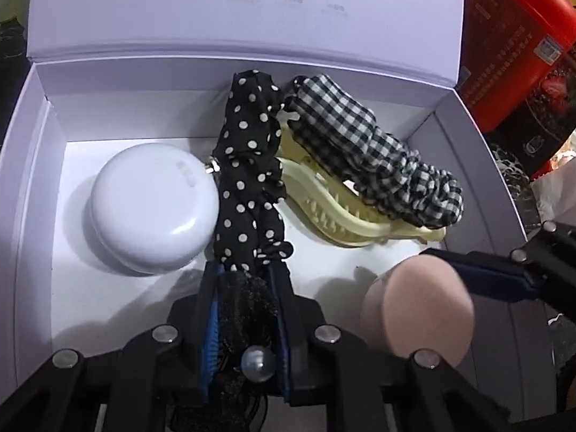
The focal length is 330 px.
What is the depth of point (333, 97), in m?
0.129
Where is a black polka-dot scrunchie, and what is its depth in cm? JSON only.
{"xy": [249, 162], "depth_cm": 12.5}
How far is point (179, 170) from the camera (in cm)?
11.9
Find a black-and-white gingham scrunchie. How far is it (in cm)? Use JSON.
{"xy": [369, 146], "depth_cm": 12.7}
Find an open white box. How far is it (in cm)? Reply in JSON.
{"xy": [7, 215], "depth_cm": 8.6}
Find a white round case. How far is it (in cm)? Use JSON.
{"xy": [156, 210], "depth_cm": 11.1}
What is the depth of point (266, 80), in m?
0.129
